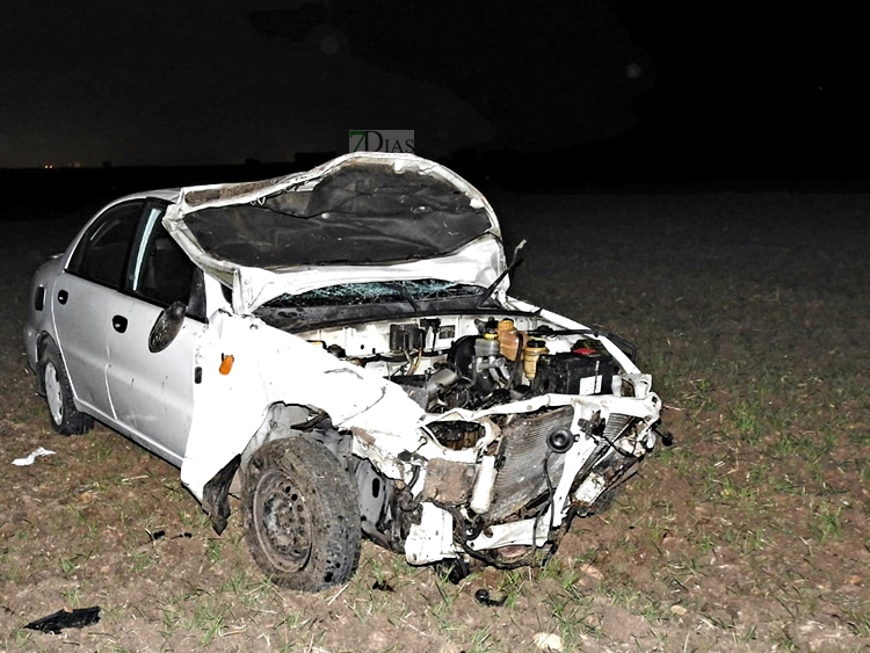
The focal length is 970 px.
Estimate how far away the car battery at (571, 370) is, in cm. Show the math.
Edges: (536, 368), (616, 373)
Physical span: about 37.1 cm
Span in the image = sqrt((616 - 536)^2 + (373 - 368)^2) = 80 px
Depth = focal length * physical span / span in the image = 970 * 37.1 / 80 = 449.8 cm
